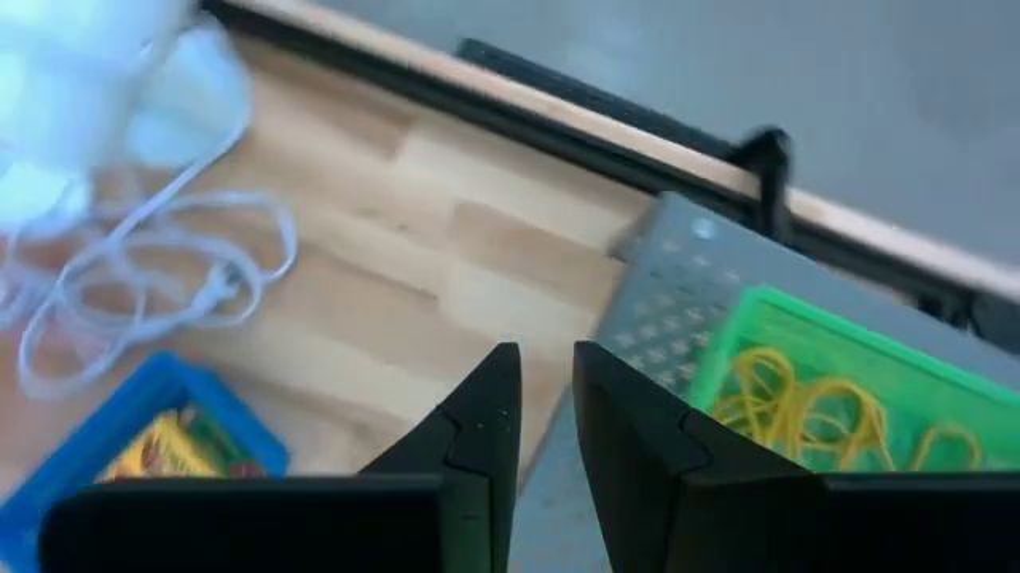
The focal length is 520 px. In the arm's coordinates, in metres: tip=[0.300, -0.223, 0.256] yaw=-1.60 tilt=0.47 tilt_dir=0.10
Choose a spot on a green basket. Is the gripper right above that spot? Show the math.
Green basket: at (929, 395)
Spot straight below the gripper: (546, 350)
Error right in the image ~ 0.171 m
Error up in the image ~ -0.017 m
Image right, in the arm's axes = (cos(yaw), sin(yaw)) = (cos(-1.60), sin(-1.60)) = (-0.029, -1.000)
Image up, in the arm's axes = (-sin(yaw), cos(yaw)) = (1.000, -0.029)
Move = error right * image right + error up * image up = 0.171 * (-0.029, -1.000) + (-0.017) * (1.000, -0.029) = (-0.022, -0.171) m
Goal = tip + move = (0.300, -0.223) + (-0.022, -0.171) = (0.278, -0.394) m
Length of the move = sqrt((-0.022)**2 + (-0.171)**2) = 0.172 m
Lined up (within 0.02 m)? 0.172 >= 0.02, so no
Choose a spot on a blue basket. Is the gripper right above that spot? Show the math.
Blue basket: at (168, 384)
Spot straight below the gripper: (546, 350)
Error right in the image ~ -0.244 m
Error up in the image ~ -0.023 m
Image right, in the arm's axes = (cos(yaw), sin(yaw)) = (cos(-1.60), sin(-1.60)) = (-0.029, -1.000)
Image up, in the arm's axes = (-sin(yaw), cos(yaw)) = (1.000, -0.029)
Move = error right * image right + error up * image up = -0.244 * (-0.029, -1.000) + (-0.023) * (1.000, -0.029) = (-0.016, 0.245) m
Goal = tip + move = (0.300, -0.223) + (-0.016, 0.245) = (0.284, 0.022) m
Length of the move = sqrt((-0.016)**2 + 0.245**2) = 0.246 m
Lined up (within 0.02 m)? 0.246 >= 0.02, so no
